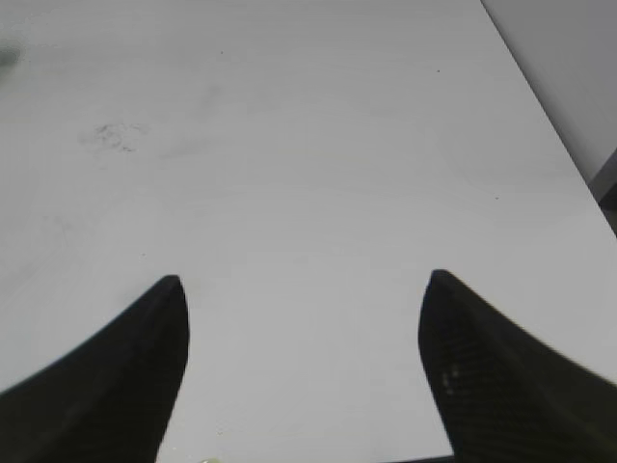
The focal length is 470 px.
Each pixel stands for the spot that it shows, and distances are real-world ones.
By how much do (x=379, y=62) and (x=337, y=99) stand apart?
7.6 cm

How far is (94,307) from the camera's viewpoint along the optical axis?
355mm

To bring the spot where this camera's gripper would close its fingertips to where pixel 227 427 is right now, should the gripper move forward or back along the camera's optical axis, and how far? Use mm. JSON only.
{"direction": "forward", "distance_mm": 184}

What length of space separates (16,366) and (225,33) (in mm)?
401

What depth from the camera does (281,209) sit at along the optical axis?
40.5cm

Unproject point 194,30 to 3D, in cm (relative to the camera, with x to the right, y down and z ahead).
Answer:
(-13.7, -21.6, 55.9)

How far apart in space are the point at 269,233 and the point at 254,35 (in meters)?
0.28

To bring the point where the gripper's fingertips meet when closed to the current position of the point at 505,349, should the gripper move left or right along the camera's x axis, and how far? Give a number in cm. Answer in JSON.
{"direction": "right", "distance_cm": 3.6}

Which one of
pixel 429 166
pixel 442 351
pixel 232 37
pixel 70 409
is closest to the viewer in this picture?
pixel 70 409

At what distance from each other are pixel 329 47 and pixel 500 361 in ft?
1.64

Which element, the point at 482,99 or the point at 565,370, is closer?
the point at 565,370

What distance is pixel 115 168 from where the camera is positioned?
1.426 ft

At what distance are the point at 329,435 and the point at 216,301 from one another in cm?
12.4

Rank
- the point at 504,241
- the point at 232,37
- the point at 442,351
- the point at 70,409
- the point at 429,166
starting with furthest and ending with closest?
the point at 232,37 → the point at 429,166 → the point at 504,241 → the point at 442,351 → the point at 70,409

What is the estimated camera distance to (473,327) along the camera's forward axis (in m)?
0.09

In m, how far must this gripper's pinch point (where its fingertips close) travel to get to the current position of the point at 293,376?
0.22

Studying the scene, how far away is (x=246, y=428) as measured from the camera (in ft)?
1.00

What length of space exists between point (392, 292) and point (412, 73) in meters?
0.26

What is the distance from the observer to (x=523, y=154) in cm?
43.8

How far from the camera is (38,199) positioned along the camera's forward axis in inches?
16.34

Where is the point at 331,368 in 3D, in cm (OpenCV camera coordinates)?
(1.4, 10.7, 32.6)

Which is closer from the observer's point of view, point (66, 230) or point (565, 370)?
point (565, 370)

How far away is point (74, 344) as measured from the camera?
338mm

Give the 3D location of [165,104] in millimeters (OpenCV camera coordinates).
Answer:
(-148, -111, 484)

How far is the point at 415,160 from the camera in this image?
43.6 centimetres

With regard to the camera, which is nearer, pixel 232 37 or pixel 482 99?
pixel 482 99

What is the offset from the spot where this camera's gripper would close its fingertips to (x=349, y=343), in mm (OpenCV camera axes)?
(29, 67, 215)
